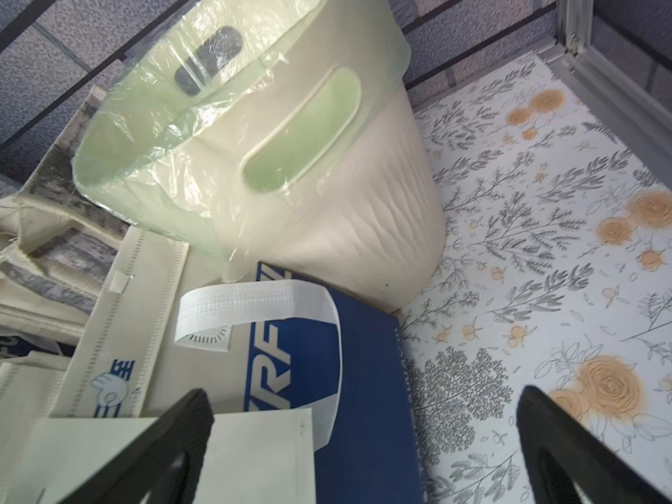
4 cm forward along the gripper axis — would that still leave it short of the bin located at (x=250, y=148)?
yes

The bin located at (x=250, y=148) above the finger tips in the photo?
yes

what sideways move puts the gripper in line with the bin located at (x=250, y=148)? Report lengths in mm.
left: 59 mm

